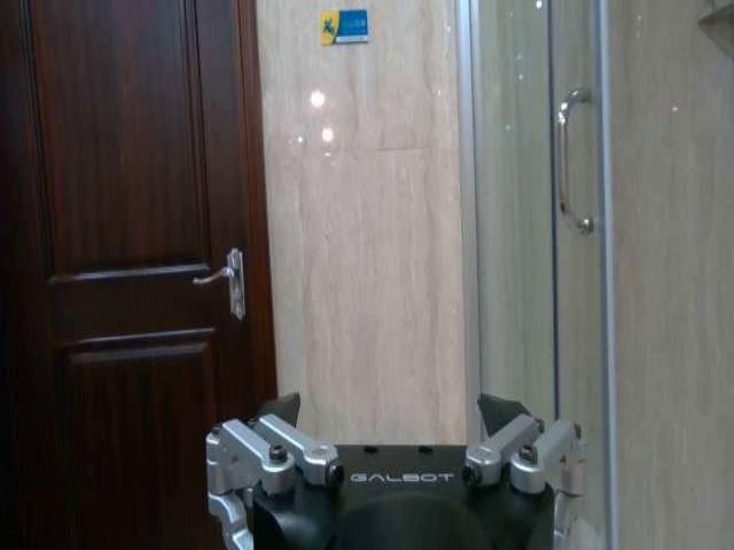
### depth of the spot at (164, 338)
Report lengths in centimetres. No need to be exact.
Its depth is about 104 cm.

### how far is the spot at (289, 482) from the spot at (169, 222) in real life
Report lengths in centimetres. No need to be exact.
approx 106 cm

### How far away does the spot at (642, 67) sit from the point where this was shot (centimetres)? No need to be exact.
Roughly 97 cm from the viewpoint.

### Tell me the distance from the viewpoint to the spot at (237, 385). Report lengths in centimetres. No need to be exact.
About 107 cm.

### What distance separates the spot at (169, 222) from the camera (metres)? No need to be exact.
It's about 1.03 m away.

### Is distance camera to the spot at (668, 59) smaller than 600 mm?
no

